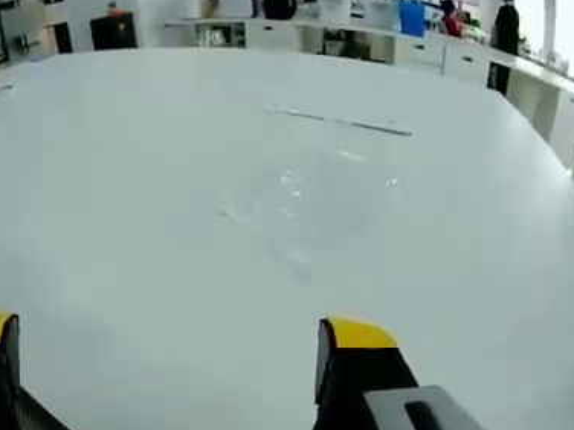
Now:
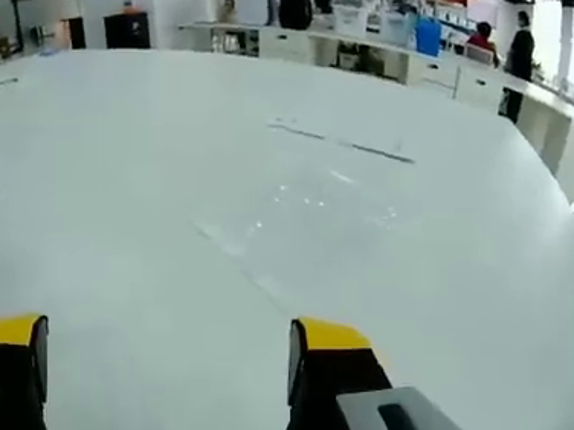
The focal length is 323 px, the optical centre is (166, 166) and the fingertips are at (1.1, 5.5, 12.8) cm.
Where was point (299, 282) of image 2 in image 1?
[313, 256]
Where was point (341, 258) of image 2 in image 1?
[351, 229]
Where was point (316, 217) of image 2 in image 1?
[324, 192]
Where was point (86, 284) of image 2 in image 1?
[106, 272]
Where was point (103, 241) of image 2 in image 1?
[118, 230]
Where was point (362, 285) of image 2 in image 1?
[375, 253]
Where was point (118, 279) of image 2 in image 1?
[137, 265]
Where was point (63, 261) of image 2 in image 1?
[81, 252]
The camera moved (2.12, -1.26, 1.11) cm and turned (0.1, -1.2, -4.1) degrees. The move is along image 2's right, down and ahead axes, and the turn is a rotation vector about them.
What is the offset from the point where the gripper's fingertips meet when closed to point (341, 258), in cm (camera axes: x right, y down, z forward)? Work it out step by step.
Match in image 1: (351, 229)
Lens distortion: too large to triangulate
Depth by eye ≈ 27.7 cm
Right of the camera ≈ 17.3 cm
Down from the camera ≈ 9.1 cm
Offset = (right, down, depth) - fingertips = (17.3, 9.1, 27.7) - (1.1, 5.5, 12.8) = (16.2, 3.6, 14.9) cm
Between the fingers? no
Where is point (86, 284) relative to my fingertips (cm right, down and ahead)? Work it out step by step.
Match in image 1: (106, 272)
Lens distortion: too large to triangulate
Depth by eye ≈ 27.8 cm
Right of the camera ≈ -7.4 cm
Down from the camera ≈ 10.9 cm
Offset = (right, down, depth) - fingertips = (-7.4, 10.9, 27.8) - (1.1, 5.5, 12.8) = (-8.5, 5.4, 15.0) cm
Between the fingers? no
